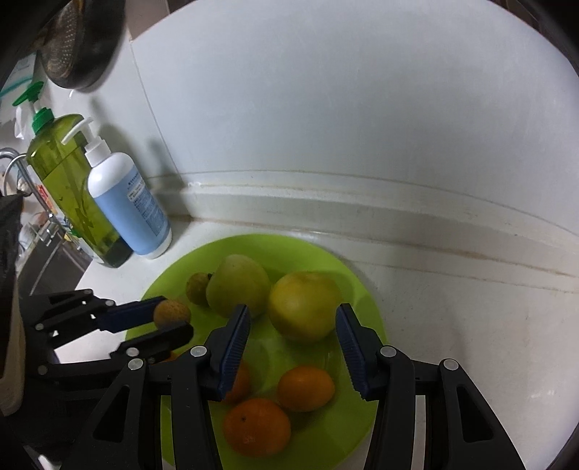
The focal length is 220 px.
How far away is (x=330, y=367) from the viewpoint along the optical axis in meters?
0.139

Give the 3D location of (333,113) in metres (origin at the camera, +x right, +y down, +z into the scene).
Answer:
(0.032, -0.104, 0.147)

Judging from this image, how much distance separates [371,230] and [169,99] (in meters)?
0.245

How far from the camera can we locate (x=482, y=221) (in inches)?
6.12

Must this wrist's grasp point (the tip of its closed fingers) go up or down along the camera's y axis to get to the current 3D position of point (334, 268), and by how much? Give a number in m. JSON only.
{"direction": "up", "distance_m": 0.021}

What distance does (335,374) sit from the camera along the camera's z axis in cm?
13.4

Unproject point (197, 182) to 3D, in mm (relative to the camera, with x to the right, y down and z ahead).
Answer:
(-115, -80, 246)

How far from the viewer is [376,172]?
6.93 inches

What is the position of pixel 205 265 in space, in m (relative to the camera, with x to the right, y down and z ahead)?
(-0.083, 0.016, 0.203)

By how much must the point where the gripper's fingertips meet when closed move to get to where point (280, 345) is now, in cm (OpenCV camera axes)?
(-1.0, 3.7, 2.9)

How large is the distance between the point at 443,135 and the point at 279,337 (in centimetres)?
20.4

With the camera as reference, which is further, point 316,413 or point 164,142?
point 164,142

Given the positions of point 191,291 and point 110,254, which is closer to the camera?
point 191,291

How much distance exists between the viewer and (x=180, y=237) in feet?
0.854

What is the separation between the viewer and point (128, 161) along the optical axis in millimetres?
170

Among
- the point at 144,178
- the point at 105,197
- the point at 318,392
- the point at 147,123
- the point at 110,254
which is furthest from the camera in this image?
the point at 144,178

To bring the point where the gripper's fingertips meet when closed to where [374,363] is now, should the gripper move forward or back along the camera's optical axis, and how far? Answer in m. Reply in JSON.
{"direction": "back", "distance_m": 0.058}

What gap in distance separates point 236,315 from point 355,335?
58mm

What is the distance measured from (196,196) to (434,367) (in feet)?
0.891

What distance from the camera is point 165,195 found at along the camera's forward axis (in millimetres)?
260

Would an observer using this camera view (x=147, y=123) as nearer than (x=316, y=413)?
No

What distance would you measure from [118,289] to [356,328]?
11.16 inches

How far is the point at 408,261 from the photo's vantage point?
195 mm

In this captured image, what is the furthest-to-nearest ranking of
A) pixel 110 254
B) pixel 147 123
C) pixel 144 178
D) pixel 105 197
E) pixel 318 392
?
pixel 144 178, pixel 110 254, pixel 147 123, pixel 105 197, pixel 318 392

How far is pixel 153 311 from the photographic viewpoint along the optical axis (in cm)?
13.5

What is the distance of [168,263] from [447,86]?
31.9 cm

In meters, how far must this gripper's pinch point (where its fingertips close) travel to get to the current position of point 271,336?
0.051
